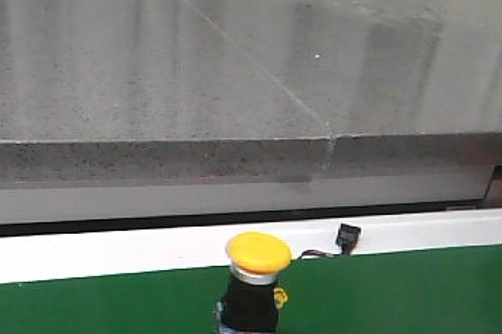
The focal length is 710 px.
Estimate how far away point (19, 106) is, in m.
0.68
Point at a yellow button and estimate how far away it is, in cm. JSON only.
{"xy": [258, 253], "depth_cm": 41.6}
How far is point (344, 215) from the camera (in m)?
0.77
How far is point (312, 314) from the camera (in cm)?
49.2
